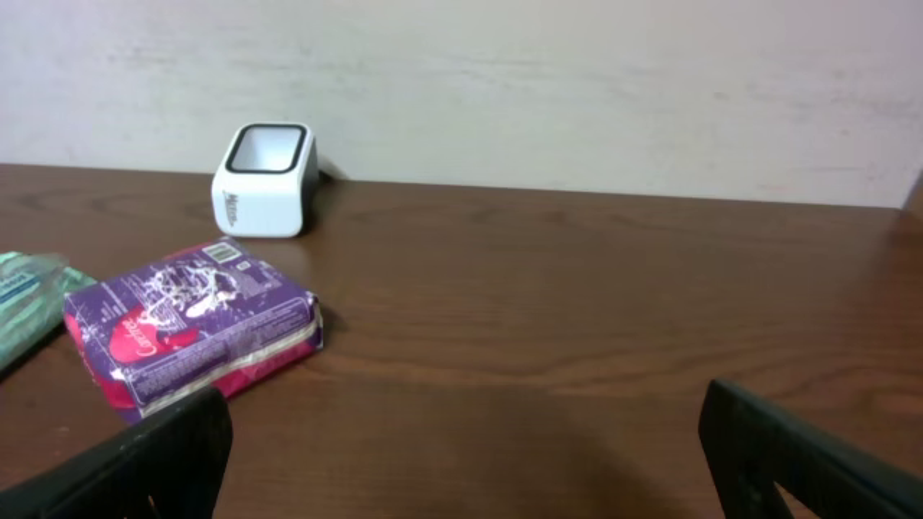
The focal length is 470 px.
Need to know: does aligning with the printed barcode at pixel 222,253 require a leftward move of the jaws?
Yes.
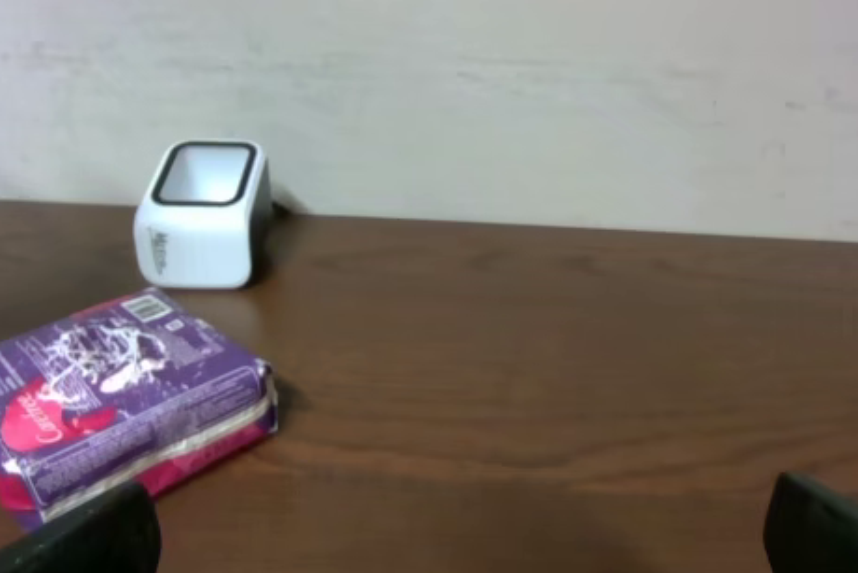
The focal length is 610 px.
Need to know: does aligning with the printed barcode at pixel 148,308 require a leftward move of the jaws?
Yes.
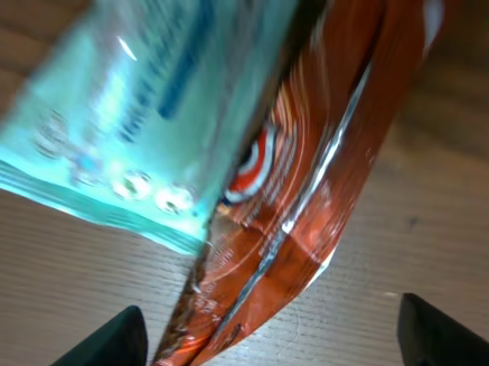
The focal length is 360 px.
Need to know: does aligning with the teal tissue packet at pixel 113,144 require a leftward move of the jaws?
Yes.
